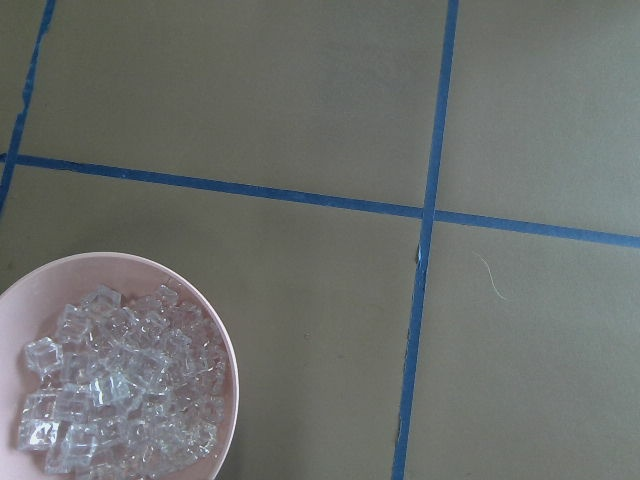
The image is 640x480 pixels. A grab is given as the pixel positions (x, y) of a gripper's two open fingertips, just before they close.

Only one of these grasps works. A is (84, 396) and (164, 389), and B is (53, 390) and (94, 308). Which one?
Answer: A

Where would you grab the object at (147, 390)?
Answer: [[110, 427], [145, 327]]

